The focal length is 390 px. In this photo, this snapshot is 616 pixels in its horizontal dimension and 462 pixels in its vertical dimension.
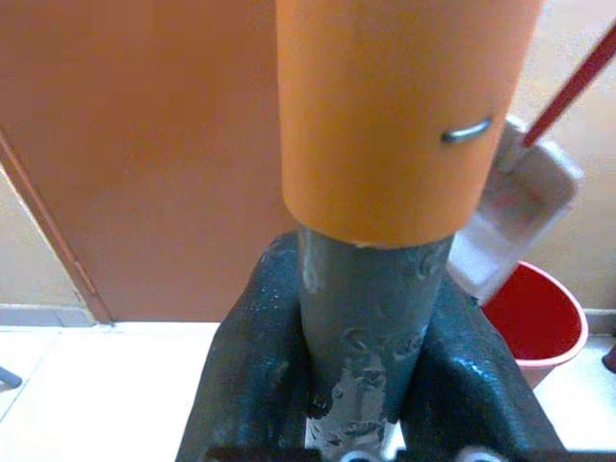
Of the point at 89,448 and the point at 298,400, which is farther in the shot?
the point at 89,448

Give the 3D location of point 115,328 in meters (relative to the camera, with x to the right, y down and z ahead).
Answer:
(-0.509, 0.253, 1.022)

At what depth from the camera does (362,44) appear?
0.04m

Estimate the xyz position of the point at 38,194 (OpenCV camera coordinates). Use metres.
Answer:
(-0.553, -0.075, 0.794)

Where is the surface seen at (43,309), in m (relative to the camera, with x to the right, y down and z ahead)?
(-0.689, 0.200, 1.008)

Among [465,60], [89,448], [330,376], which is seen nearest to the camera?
[465,60]

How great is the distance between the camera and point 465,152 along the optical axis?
4.8cm

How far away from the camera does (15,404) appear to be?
0.88 metres

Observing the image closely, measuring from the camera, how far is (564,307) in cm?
71.6

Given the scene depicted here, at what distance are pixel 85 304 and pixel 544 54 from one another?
1107mm

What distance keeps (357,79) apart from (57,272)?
108.5 centimetres

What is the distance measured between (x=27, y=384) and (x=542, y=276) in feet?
3.76

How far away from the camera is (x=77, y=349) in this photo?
0.98 meters

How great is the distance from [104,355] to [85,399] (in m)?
0.11

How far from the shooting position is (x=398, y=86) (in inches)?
1.66

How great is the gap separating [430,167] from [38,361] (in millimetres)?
1181

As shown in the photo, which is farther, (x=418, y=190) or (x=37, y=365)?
(x=37, y=365)

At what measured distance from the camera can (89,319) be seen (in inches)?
40.37

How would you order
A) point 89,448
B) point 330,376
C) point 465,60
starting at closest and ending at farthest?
1. point 465,60
2. point 330,376
3. point 89,448

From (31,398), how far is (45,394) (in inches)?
1.15

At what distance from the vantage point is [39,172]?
76.3 centimetres

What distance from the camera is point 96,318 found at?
1024 mm
